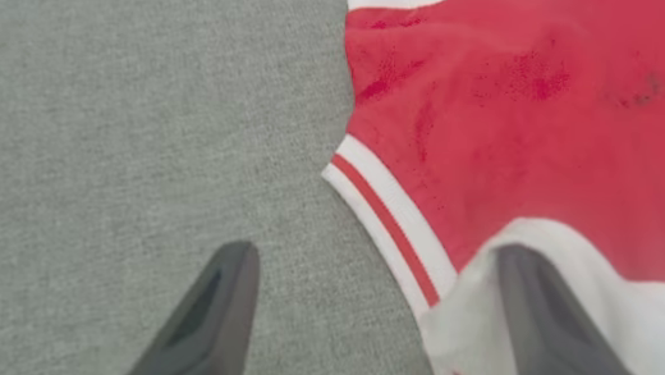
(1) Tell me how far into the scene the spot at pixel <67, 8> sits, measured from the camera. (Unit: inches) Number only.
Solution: 10.2
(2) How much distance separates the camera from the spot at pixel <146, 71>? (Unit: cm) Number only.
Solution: 22.6
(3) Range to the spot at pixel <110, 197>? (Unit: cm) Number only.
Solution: 19.0
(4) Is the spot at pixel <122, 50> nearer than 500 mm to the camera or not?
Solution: Yes
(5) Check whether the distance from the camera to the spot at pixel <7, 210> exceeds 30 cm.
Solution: No
